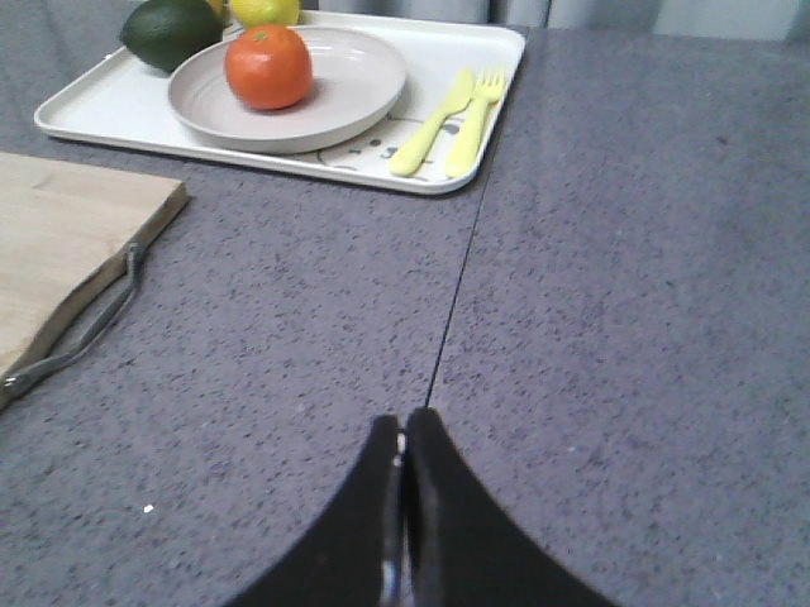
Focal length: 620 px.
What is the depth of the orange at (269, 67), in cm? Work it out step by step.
Actual size ≈ 6.8 cm
Endpoints: (225, 67), (311, 67)
Size in pixels = 311 - 225 = 86 px
Depth = focal length * actual size / size in pixels = 620 * 6.8 / 86 = 49.0 cm
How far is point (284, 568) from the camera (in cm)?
6.8
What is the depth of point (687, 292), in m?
0.37
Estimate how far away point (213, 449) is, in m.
0.30
